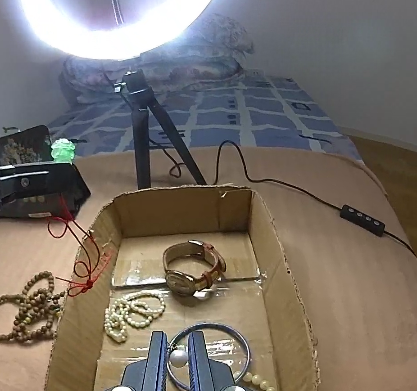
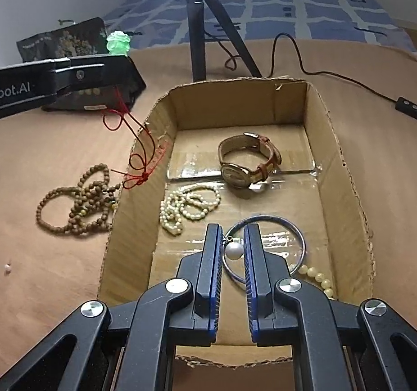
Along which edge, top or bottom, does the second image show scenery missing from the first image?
Bottom
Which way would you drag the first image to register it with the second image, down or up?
Up
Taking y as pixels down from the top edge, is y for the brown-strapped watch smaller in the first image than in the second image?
No
